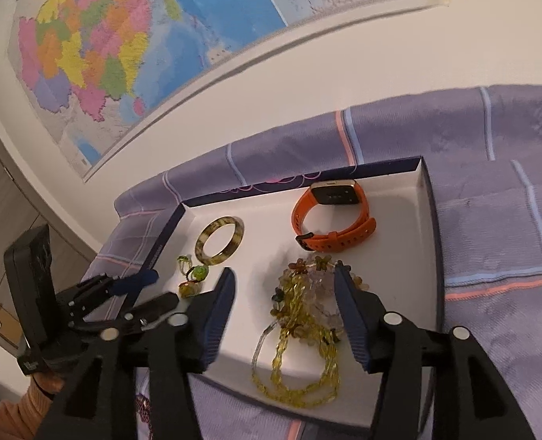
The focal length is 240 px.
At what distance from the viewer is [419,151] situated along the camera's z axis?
22.0cm

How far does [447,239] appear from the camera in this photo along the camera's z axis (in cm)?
13.8

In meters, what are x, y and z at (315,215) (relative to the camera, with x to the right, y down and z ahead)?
(0.040, -0.004, 0.219)

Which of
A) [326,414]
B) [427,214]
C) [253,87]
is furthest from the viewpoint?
[253,87]

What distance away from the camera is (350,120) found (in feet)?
0.777

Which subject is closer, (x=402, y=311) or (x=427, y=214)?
(x=402, y=311)

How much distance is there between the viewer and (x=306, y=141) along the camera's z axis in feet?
0.897

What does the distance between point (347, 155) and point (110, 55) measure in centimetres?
40.0

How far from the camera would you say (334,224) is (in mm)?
201

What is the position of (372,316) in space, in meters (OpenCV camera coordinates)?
(0.037, 0.036, 0.079)

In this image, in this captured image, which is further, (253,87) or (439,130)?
(253,87)

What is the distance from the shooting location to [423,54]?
16.4cm

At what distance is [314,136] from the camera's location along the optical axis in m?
0.265

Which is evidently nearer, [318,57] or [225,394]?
[225,394]

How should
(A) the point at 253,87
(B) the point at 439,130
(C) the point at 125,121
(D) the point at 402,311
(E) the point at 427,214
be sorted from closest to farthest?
1. (D) the point at 402,311
2. (E) the point at 427,214
3. (B) the point at 439,130
4. (A) the point at 253,87
5. (C) the point at 125,121

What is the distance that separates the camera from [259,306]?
0.187m

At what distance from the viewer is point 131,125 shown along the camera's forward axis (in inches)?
14.71

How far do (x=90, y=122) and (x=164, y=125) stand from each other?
0.243 m

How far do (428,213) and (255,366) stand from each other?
0.167 m

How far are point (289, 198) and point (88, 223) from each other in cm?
124.0

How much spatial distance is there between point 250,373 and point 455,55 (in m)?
0.342

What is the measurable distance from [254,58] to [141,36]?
17.8 centimetres

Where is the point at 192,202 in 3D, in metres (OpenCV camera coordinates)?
(-0.106, -0.024, 0.317)
